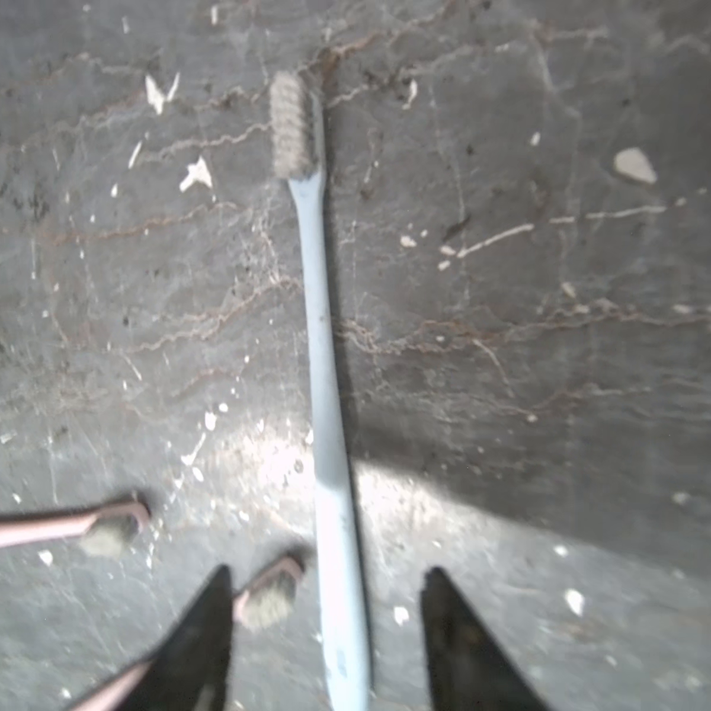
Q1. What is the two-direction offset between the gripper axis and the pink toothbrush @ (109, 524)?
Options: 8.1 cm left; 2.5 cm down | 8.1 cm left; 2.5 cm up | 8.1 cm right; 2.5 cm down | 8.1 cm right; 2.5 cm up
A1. 8.1 cm left; 2.5 cm down

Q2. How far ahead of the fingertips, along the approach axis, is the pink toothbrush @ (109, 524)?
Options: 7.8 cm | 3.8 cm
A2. 3.8 cm

